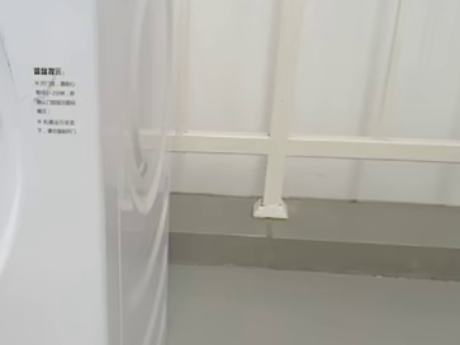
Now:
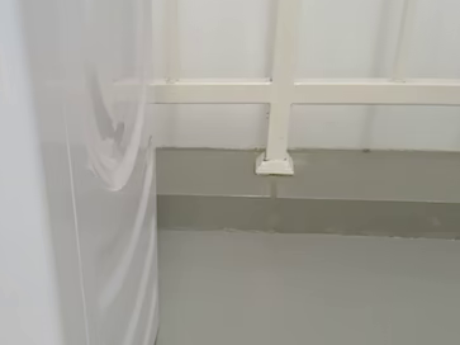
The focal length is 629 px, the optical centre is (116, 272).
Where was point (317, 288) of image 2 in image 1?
[307, 318]
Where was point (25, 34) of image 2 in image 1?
[100, 89]
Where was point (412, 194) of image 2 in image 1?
[394, 239]
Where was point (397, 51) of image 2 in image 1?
[381, 112]
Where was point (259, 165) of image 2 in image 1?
[256, 209]
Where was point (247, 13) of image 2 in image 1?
[250, 75]
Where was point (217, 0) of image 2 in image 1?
[224, 63]
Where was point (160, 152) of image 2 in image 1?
[171, 195]
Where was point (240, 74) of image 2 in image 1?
[242, 127]
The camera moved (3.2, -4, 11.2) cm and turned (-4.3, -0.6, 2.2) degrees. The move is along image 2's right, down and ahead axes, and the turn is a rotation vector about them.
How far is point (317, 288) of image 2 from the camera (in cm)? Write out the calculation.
In image 1: (307, 318)
Lens distortion: small
Corrected for the turn = (307, 318) rotated by (4.3, 0.6, -2.2) degrees = (315, 263)
Disparity in y = 263 - 288 = -25 px
Pixels from centre = 263 - 272 = -9 px
Depth = (focal length * move down - pixels from centre * move ahead) / disparity = (629 * (-4) - (-9) * 11.2) / (-25) = (-2516 - (-100.8)) / (-25) = -2415.2 / (-25) = 96.6 cm
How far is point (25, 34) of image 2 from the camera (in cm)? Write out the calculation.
In image 1: (100, 89)
Lens distortion: small
Corrected for the turn = (100, 89) rotated by (4.3, 0.6, -2.2) degrees = (98, 37)
Disparity in x = 98 - 25 = 73 px
Pixels from centre = 98 - 116 = -18 px
Depth = (focal length * move right - pixels from centre * move ahead) / disparity = (629 * 3.2 - (-18) * 11.2) / 73 = (2012.8 - (-201.6)) / 73 = 2214.4 / 73 = 30.3 cm
